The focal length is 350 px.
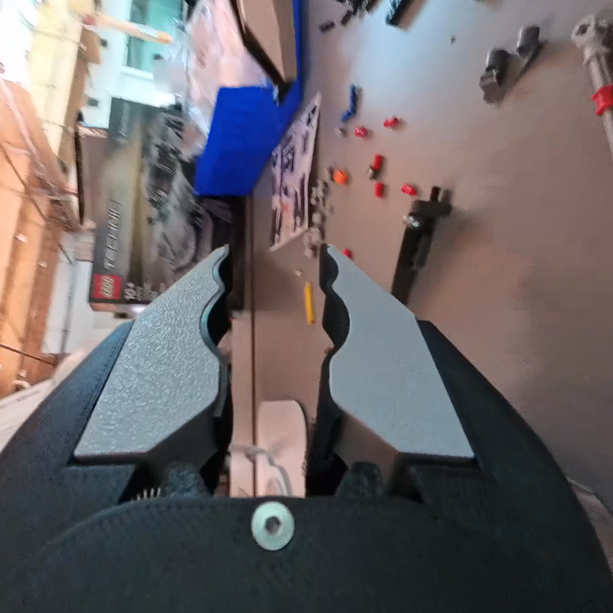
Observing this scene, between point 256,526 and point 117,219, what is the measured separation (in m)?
0.627

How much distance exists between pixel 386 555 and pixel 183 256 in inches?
24.03

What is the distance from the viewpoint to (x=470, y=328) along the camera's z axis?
18.2 cm

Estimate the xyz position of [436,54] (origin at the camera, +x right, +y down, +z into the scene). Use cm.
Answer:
(7.7, -15.3, 20.8)

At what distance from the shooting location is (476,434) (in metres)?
0.070

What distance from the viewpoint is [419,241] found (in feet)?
0.669

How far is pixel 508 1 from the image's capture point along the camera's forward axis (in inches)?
6.52

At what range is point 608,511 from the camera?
131 millimetres

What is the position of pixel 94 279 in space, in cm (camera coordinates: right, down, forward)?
(-34.9, -4.7, 53.5)

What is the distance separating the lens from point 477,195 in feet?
0.589

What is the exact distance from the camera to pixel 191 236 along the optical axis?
1.994 ft

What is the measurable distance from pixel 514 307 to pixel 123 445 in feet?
0.527

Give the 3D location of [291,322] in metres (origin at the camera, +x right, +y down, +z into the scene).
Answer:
(-0.021, 0.016, 0.410)

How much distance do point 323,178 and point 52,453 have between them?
1.097 ft

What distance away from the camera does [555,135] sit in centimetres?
14.7

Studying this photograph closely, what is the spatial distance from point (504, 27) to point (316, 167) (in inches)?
8.38

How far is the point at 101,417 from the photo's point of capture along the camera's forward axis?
66 millimetres
